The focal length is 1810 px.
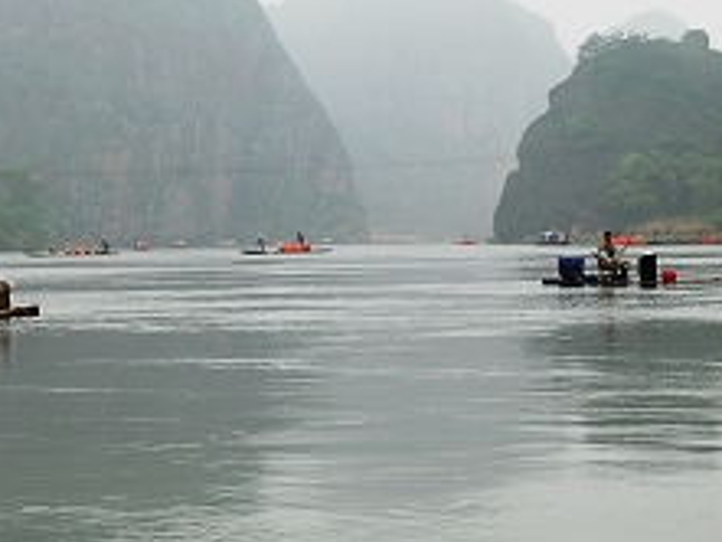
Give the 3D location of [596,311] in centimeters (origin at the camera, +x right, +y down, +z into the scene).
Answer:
(528, 91, 4071)

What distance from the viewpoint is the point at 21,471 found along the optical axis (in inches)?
555

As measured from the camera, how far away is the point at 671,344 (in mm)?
28780

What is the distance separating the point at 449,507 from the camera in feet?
39.0

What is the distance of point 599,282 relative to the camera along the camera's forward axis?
55.6 meters

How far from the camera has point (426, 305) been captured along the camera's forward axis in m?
47.4

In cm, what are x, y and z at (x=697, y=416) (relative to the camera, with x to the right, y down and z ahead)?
(327, 141, 1764)

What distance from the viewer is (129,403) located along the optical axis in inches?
790

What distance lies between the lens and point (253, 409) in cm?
1903

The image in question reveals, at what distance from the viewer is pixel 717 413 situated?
1793cm

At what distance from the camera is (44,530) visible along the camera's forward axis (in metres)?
11.1

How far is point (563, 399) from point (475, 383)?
8.15ft

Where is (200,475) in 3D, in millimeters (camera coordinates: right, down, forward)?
(-1211, 1543, 13782)

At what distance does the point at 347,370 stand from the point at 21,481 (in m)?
11.2
